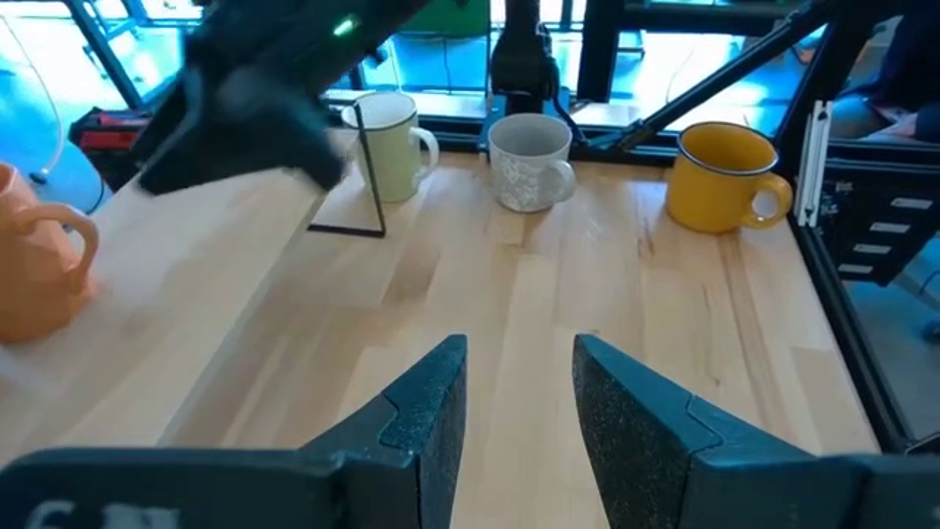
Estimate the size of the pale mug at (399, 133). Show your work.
Actual span ~ 13.3 cm
Edges: (389, 93), (414, 193)
Span in pixels = sqrt((414 - 389)**2 + (193 - 93)**2) = 103 px
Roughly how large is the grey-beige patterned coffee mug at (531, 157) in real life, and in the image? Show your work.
Actual span ~ 12.8 cm
Edges: (527, 113), (536, 211)
Span in pixels = sqrt((536 - 527)**2 + (211 - 113)**2) = 98 px
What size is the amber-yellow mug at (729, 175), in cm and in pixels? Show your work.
Actual span ~ 13.1 cm
Edges: (729, 124), (729, 229)
Span in pixels = 229 - 124 = 105 px
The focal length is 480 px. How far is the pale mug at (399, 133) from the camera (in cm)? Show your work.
Distance from the camera = focal length * actual span / span in pixels = 480 * 13.3 / 103 = 62.0 cm
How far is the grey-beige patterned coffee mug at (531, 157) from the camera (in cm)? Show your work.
Distance from the camera = focal length * actual span / span in pixels = 480 * 12.8 / 98 = 62.7 cm
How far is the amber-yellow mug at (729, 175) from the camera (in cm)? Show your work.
Distance from the camera = focal length * actual span / span in pixels = 480 * 13.1 / 105 = 59.9 cm
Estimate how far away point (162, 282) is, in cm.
36.2
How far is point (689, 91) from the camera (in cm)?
61.8
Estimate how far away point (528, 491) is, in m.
0.393
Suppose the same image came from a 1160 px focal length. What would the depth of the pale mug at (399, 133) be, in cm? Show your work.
Distance from the camera = focal length * actual span / span in pixels = 1160 * 13.3 / 103 = 149.8 cm
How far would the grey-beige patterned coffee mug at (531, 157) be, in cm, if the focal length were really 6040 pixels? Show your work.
Distance from the camera = focal length * actual span / span in pixels = 6040 * 12.8 / 98 = 788.9 cm
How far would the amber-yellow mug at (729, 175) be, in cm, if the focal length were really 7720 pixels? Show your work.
Distance from the camera = focal length * actual span / span in pixels = 7720 * 13.1 / 105 = 963.2 cm
